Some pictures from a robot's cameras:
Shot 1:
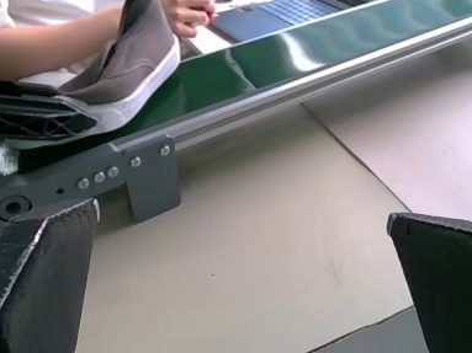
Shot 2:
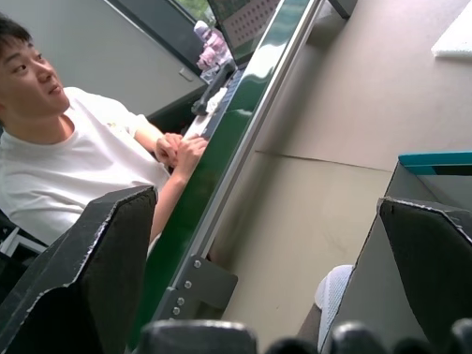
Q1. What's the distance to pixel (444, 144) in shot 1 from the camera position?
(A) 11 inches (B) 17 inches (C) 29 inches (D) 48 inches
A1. B

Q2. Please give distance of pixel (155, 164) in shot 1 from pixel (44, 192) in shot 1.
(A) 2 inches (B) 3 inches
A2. B

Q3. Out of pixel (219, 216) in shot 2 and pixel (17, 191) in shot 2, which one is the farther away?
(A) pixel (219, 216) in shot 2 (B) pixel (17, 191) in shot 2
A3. B

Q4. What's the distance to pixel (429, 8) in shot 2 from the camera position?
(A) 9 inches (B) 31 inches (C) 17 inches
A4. C

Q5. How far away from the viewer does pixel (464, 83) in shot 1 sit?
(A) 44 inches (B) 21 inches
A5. B

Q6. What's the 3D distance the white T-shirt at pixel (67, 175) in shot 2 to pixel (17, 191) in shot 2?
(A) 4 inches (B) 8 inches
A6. A

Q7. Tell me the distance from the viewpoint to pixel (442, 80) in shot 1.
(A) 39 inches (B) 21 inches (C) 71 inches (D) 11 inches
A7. B

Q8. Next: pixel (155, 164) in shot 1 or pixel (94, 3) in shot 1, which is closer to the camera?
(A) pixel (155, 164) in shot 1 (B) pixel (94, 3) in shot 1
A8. A

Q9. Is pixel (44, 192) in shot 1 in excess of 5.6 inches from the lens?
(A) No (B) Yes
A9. B

